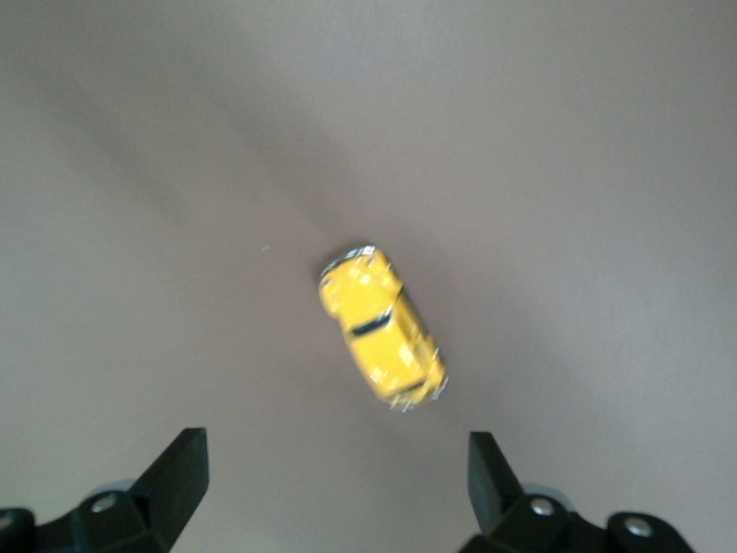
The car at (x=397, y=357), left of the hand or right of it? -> Right
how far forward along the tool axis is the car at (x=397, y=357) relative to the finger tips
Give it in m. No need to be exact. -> About 0.11 meters
